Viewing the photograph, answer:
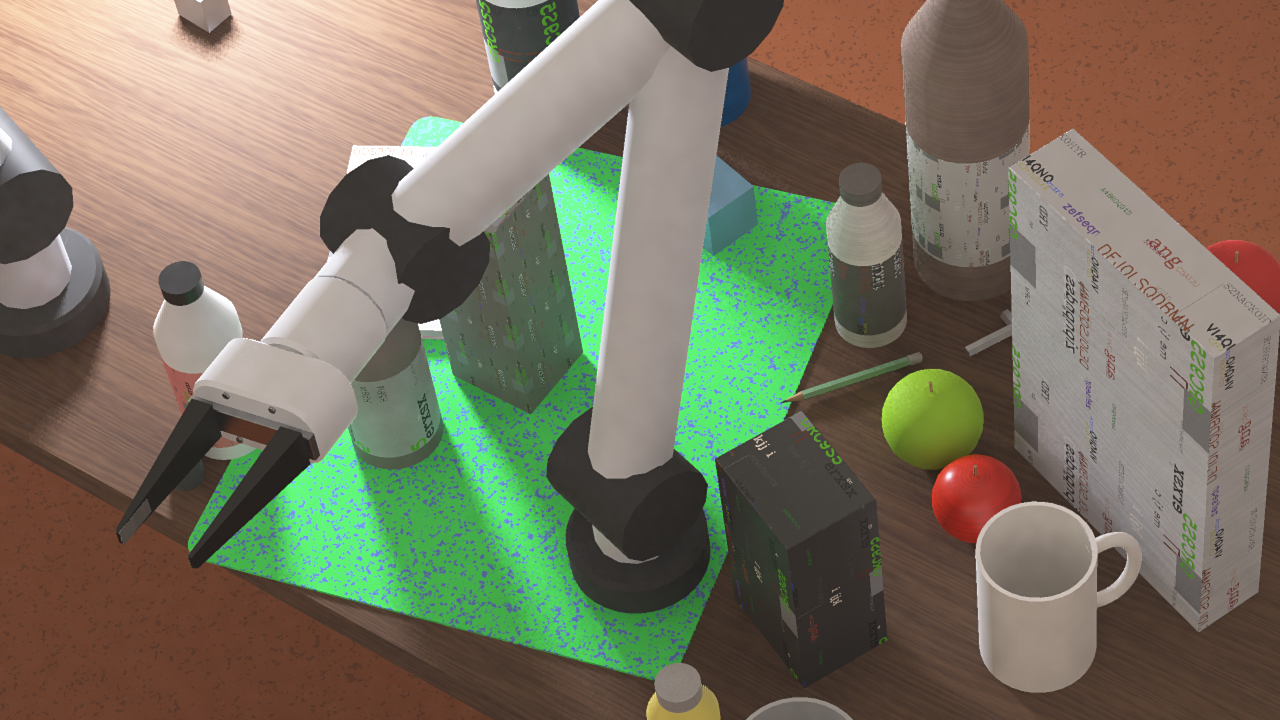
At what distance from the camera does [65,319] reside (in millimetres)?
2451

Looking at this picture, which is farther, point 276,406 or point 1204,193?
point 1204,193

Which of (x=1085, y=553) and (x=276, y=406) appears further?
(x=1085, y=553)

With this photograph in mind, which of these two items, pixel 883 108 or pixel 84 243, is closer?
pixel 84 243

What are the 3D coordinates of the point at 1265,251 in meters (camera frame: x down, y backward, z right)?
(-0.078, -2.336, 0.449)

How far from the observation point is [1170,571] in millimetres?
2202

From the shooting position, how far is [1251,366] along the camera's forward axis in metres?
2.011

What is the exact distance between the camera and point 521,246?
2.269m

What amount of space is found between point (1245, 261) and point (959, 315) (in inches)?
8.55

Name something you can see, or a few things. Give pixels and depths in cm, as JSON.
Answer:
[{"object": "mug", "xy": [1041, 568], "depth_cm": 221.7}, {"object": "bottle", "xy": [866, 260], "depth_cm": 231.6}]

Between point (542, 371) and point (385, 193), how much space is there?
341 mm

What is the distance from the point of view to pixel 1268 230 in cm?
322.2

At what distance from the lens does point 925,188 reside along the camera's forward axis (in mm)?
2335

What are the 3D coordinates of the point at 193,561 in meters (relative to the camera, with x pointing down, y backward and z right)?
(0.118, -1.910, -0.262)

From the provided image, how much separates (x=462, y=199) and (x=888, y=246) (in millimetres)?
405

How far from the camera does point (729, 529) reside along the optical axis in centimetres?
219.3

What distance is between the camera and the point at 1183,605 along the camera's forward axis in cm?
221.3

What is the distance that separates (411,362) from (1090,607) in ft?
1.666
